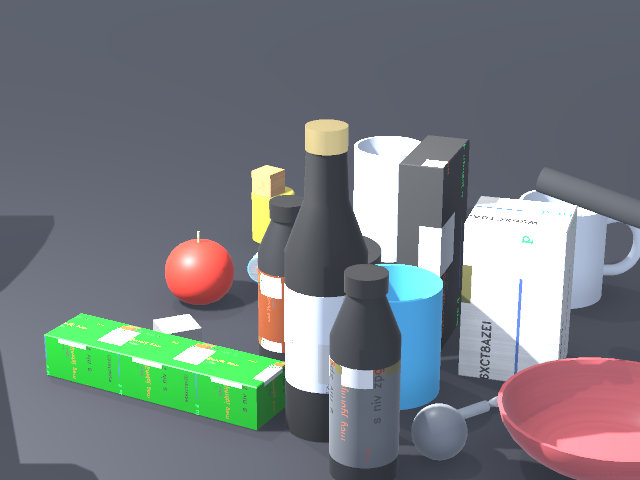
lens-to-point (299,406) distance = 1.03 m
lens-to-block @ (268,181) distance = 1.38 m
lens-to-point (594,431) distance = 1.04 m
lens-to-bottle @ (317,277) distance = 0.98 m
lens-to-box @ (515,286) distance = 1.09 m
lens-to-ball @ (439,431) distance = 0.98 m
